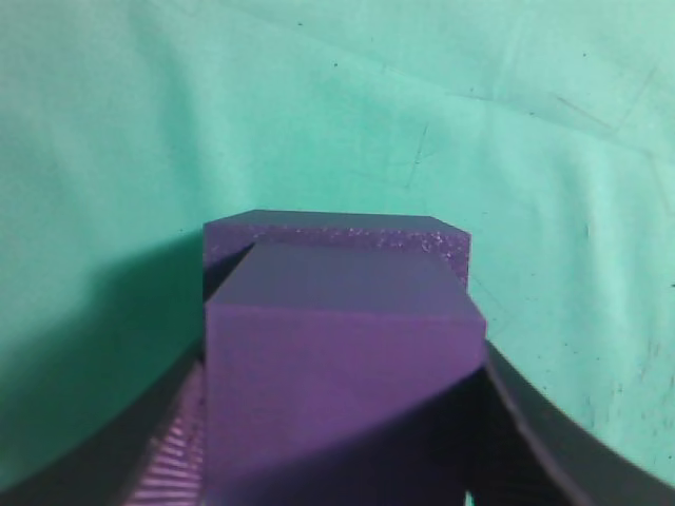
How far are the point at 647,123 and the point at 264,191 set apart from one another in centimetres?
17.0

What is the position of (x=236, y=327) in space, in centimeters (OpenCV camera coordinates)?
(-1.9, 1.7, 9.5)

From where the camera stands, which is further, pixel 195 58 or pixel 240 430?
pixel 195 58

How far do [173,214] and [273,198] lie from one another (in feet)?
0.154

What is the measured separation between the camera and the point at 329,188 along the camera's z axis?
0.762ft

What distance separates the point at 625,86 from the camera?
226mm

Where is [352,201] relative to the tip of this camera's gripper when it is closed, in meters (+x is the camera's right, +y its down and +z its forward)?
(0.007, -0.040, 0.111)

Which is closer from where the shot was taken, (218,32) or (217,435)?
(217,435)

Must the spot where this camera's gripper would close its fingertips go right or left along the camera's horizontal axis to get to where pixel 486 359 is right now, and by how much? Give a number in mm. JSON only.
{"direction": "right", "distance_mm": 29}

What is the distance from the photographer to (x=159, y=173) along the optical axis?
236mm

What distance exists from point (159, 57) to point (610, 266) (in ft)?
0.727

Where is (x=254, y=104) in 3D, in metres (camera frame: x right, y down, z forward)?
(-0.038, -0.058, 0.231)

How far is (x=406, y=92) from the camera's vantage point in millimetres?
227

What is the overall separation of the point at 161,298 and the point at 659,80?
24.2cm

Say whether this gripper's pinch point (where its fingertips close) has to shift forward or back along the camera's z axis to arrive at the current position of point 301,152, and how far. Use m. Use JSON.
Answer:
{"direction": "forward", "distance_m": 0.110}

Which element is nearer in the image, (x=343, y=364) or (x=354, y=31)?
(x=343, y=364)

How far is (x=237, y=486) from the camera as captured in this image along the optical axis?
98 mm

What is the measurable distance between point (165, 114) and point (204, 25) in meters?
0.043

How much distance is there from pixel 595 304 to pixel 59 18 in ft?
0.894

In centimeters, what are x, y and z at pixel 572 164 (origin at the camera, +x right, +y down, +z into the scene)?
(10.2, -3.0, 22.9)

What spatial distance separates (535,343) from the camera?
237 millimetres

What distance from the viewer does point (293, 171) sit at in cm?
23.2

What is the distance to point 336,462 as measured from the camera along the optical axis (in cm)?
9.7

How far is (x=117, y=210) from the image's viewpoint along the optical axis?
0.239m

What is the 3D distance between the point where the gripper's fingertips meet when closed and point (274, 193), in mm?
124
